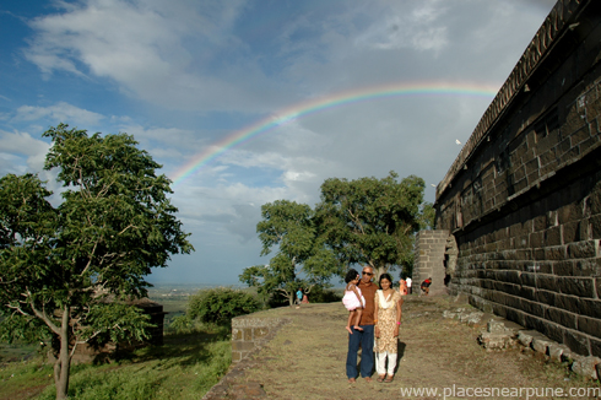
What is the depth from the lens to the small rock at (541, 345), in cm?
603.5
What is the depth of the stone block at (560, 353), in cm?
562.5
